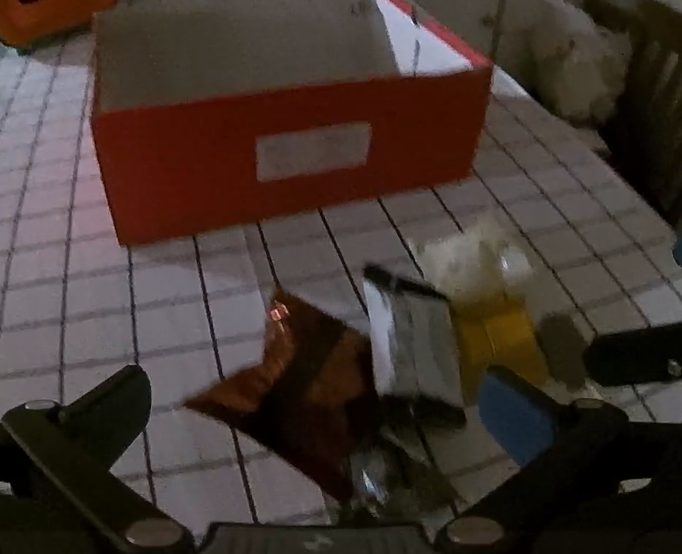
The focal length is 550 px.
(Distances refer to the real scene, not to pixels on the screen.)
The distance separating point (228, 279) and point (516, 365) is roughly 18.5 centimetres.
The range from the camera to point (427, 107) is 36.1 centimetres.
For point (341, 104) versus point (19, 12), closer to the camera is point (341, 104).
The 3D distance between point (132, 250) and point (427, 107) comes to 22.7 centimetres.
